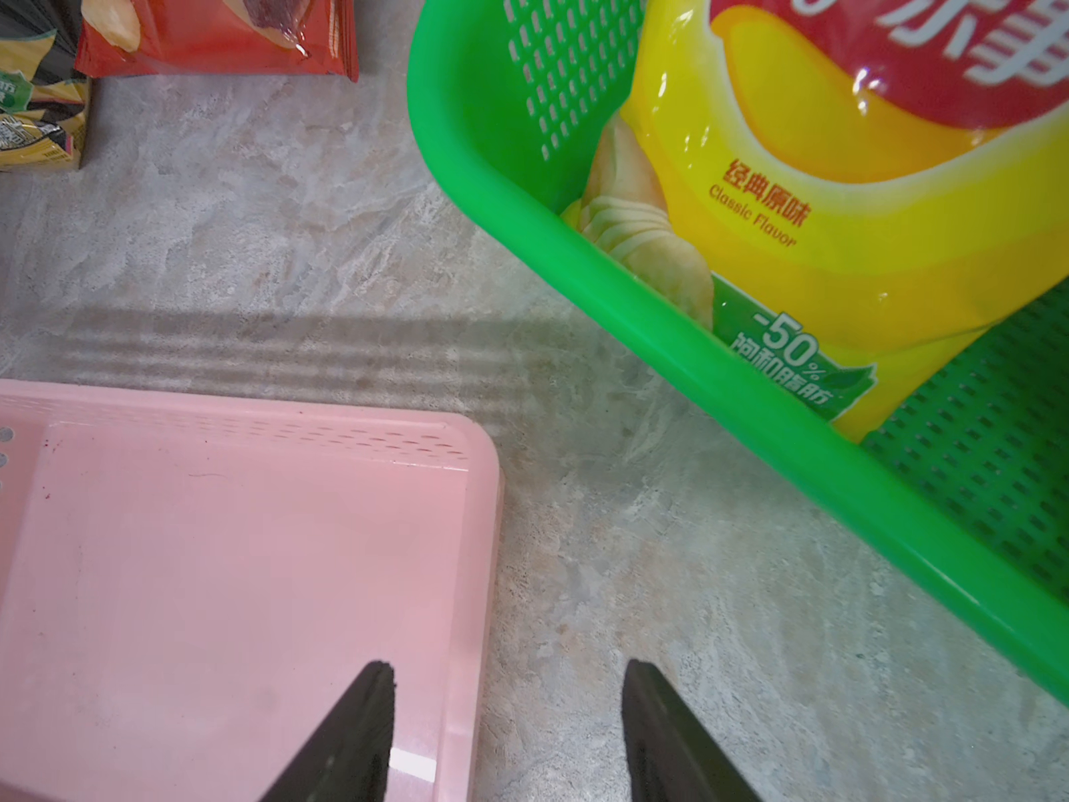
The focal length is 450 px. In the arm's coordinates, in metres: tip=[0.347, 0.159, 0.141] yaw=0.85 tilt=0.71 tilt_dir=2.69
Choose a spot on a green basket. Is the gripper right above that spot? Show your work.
Green basket: pixel (651, 313)
Spot straight below the gripper: (571, 595)
Gap right in the picture ≈ 0.035 m
Gap up in the picture ≈ 0.085 m
Picture right, in the arm's axes = (cos(yaw), sin(yaw)) = (cos(0.85), sin(0.85)) = (0.660, 0.751)
Picture up, in the arm's axes = (-sin(yaw), cos(yaw)) = (-0.751, 0.660)
Move = gap right · picture right + gap up · picture up = 0.035 · (0.660, 0.751) + 0.085 · (-0.751, 0.660) = (-0.041, 0.082) m
Goal = tip + move = (0.347, 0.159) + (-0.041, 0.082) = (0.306, 0.241) m
Length of the move = √((-0.041)² + 0.082²) = 0.092 m
Lined up (within 0.02 m)? 0.092 ≥ 0.02, so no
